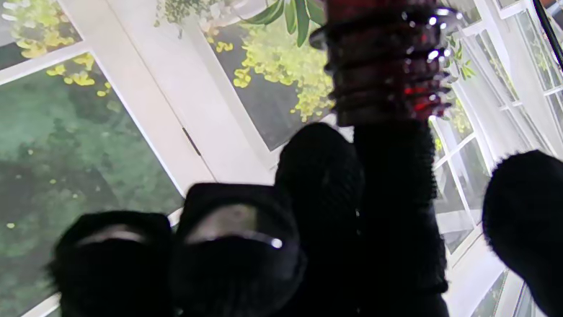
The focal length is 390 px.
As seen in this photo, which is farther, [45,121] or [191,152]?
[191,152]

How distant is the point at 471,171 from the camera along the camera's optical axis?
0.811 meters

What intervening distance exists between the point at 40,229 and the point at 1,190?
0.050m

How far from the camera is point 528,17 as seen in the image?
1.030 meters

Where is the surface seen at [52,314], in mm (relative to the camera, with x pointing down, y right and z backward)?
(152, -223, -377)

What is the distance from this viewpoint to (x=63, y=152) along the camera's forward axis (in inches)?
15.87

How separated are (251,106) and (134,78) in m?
0.155

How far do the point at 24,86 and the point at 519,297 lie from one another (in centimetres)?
100.5

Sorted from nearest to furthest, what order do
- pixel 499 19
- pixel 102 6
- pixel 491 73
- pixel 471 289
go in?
pixel 102 6, pixel 471 289, pixel 491 73, pixel 499 19

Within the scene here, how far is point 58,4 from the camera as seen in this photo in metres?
0.419

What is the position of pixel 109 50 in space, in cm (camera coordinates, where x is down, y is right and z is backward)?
(-11.8, -19.0, -44.0)

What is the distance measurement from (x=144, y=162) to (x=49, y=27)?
167mm

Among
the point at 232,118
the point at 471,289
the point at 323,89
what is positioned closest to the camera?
the point at 232,118

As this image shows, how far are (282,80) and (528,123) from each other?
2.323 ft

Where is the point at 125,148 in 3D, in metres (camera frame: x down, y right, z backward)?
(-0.011, -0.172, -0.436)

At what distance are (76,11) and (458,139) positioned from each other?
0.695 metres

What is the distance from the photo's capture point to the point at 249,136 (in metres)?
0.530

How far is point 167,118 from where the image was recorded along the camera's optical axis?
46.7cm

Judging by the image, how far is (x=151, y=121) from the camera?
0.455 m

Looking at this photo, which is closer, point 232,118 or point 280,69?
point 232,118

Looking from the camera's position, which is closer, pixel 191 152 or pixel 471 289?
pixel 191 152

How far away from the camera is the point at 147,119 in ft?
1.488

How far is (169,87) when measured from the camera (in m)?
0.472
